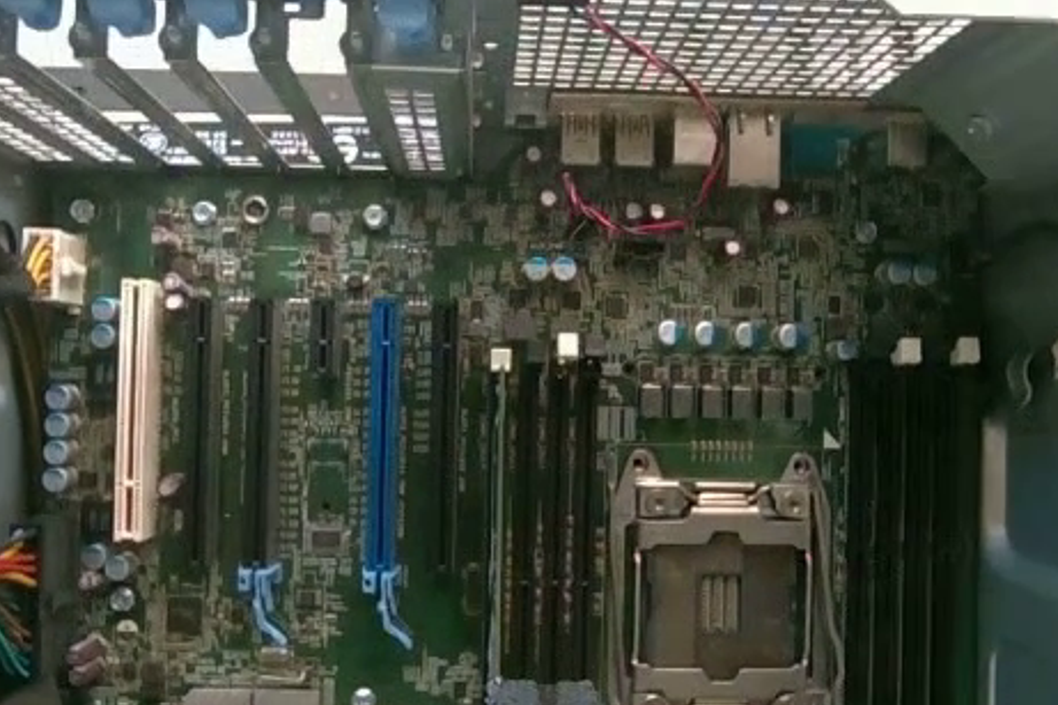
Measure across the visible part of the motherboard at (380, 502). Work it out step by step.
Real span ≈ 26.6 cm
Endpoints: (81, 524), (851, 468)
Apparent span = √((851 - 81)² + (524 - 468)²) = 772 px
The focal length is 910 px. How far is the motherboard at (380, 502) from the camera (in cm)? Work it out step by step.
Depth = focal length × real span / apparent span = 910 × 26.6 / 772 = 31.4 cm
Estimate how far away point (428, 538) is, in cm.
30.9
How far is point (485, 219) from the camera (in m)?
0.315
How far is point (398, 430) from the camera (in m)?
0.311
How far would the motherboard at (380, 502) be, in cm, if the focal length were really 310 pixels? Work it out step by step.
Depth = focal length × real span / apparent span = 310 × 26.6 / 772 = 10.7 cm
